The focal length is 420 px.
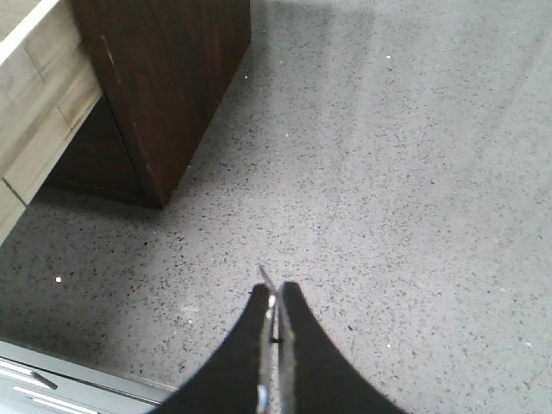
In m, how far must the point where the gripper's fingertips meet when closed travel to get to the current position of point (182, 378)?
0.176

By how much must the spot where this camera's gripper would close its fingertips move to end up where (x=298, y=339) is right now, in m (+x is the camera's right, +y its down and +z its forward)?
(0.003, -0.003, -0.032)

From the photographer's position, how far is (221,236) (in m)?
0.323

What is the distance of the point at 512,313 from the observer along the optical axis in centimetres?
28.6

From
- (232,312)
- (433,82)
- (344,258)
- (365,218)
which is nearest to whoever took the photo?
(232,312)

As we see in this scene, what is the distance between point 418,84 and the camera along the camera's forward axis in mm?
434

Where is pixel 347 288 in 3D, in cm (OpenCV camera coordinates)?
(4.8, 6.4, 29.8)

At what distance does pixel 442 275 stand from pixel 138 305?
0.701 feet

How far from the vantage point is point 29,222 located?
1.085 ft

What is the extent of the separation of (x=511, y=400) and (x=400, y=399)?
66 millimetres

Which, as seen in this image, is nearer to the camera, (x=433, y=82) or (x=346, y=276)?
(x=346, y=276)

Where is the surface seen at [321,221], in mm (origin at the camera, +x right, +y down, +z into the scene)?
(33, 18, 332)

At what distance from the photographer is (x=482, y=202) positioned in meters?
0.341

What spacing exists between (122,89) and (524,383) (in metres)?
0.298

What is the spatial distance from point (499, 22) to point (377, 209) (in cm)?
32.6

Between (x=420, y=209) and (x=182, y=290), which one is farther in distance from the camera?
(x=420, y=209)

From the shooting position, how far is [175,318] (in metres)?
0.285

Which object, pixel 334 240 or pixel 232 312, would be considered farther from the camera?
pixel 334 240

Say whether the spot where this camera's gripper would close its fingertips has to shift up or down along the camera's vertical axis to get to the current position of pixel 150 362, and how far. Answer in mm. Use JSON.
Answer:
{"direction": "down", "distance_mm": 72}

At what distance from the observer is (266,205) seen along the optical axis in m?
0.341

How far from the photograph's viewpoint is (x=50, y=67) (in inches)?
8.10

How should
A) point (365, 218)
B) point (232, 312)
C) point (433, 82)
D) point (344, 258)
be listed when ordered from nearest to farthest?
point (232, 312)
point (344, 258)
point (365, 218)
point (433, 82)

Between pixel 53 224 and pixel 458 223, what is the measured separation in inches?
12.34

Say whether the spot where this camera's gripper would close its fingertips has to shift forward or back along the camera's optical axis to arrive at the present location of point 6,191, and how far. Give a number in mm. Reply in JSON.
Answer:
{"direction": "forward", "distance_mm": 75}

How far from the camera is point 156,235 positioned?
32.4 cm

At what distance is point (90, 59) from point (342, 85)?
0.872 ft

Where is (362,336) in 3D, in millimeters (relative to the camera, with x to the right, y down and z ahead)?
(54, 91, 277)
